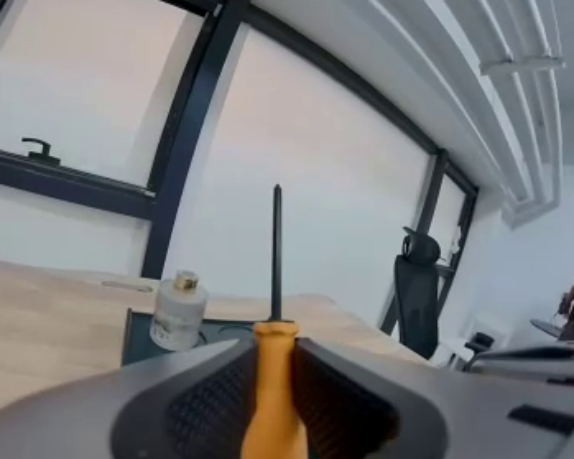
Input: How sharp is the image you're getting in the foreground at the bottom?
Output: Somewhat blurry
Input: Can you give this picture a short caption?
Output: Screwdriver held upright over a desk
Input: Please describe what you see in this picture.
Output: A screwdriver with an orange-yellow handle is held upright between dark gripper fingers, with a wooden tabletop, a whitish bottle-like container on a dark tray, large dark-framed windows and a black chair behind it.
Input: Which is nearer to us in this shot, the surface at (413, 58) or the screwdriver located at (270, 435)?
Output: screwdriver located at (270, 435)
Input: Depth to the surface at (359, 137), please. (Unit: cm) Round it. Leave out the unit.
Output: 125
